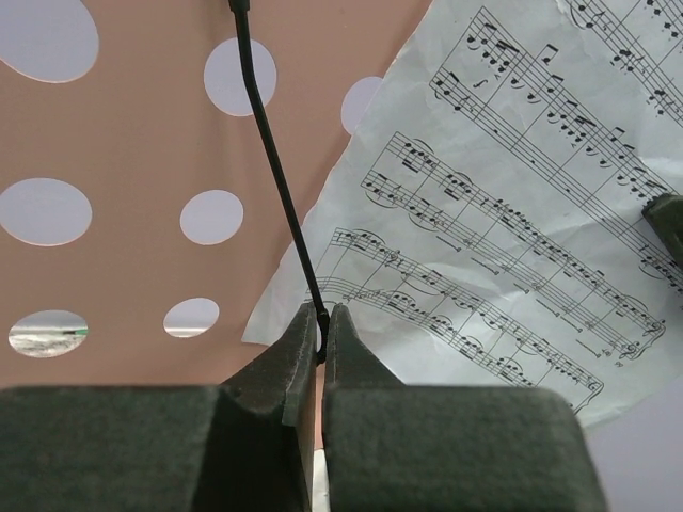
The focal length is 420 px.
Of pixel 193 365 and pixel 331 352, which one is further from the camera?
pixel 193 365

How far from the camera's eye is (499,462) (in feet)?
0.10

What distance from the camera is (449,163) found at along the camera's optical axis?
163mm

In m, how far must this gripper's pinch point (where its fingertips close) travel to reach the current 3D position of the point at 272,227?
0.04

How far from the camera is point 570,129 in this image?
0.16 m

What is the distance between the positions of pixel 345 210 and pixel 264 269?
1.57 inches

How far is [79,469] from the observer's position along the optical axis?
1.16 inches

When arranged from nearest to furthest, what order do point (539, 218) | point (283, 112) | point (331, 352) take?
1. point (331, 352)
2. point (283, 112)
3. point (539, 218)

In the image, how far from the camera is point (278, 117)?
13.0 centimetres

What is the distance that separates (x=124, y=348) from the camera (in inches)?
6.27

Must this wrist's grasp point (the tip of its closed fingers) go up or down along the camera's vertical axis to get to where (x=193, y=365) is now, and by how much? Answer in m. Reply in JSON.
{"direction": "down", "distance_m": 0.027}

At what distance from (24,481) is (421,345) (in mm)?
196

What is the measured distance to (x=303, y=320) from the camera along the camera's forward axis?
125 mm

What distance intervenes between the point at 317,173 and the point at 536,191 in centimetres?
9.4

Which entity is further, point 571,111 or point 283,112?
point 571,111

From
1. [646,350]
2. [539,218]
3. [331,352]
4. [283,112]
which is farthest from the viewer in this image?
[646,350]

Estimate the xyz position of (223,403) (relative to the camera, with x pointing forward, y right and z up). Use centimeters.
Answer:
(3.8, -1.1, -1.3)

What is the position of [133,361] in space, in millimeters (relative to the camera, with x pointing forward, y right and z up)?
(165, -84, -40)

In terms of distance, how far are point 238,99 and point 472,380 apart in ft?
0.58

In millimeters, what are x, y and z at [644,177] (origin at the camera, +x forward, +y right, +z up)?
(173, 125, 35)

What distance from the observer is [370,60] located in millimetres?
133

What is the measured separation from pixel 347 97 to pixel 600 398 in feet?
0.69

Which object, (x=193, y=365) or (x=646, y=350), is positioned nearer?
(x=193, y=365)

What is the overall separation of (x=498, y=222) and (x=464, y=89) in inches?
2.36

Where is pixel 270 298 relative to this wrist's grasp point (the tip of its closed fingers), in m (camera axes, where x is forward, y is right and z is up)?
(0.026, -0.024, 0.003)

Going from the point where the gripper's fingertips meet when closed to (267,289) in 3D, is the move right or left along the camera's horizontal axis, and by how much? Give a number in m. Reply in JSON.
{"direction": "left", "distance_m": 0.026}

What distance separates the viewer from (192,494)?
0.102 ft
